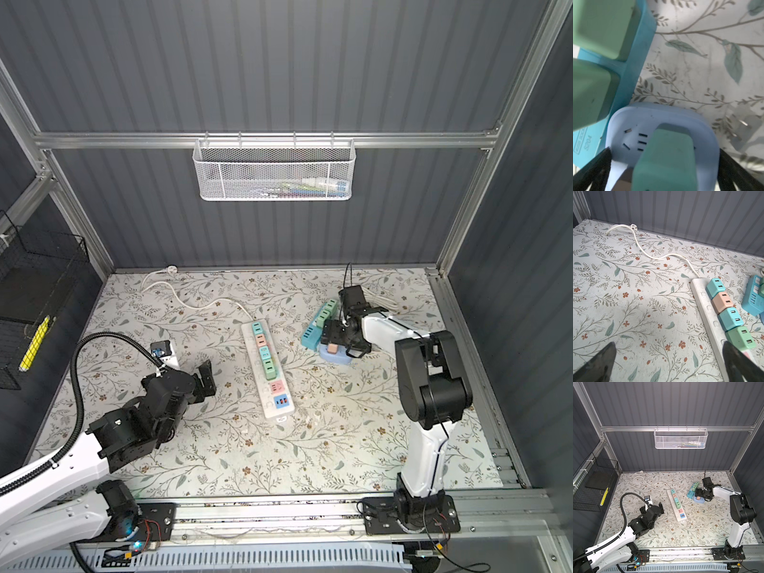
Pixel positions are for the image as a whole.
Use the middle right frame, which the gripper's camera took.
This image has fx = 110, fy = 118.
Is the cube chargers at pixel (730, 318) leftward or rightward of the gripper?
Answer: The cube chargers at pixel (730, 318)? right.
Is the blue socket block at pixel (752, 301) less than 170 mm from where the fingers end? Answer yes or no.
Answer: No
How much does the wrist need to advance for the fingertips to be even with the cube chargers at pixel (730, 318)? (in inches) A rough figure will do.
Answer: 5 in from the fingertips.
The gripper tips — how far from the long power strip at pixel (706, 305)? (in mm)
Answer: Roughly 235 mm.
